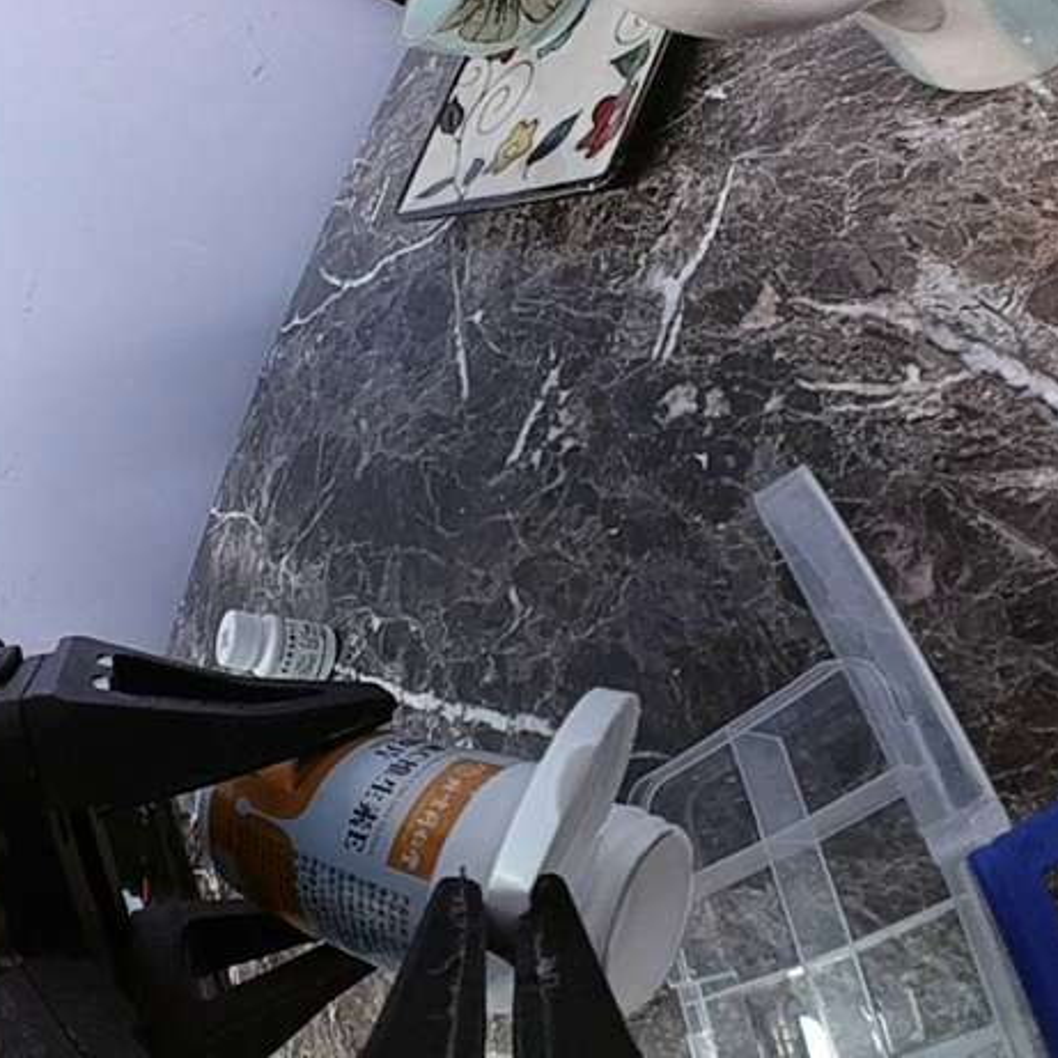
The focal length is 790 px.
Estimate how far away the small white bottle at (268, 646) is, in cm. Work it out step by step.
Actual span ≈ 5.5 cm
Edge pixels: (216, 640), (337, 654)
Span in the image = √((337 - 216)² + (654 - 640)²) = 122 px
Depth = focal length × actual span / span in the image = 790 × 5.5 / 122 = 35.6 cm
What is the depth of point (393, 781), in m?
0.141
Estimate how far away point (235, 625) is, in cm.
32.7
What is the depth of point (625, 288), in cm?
25.6
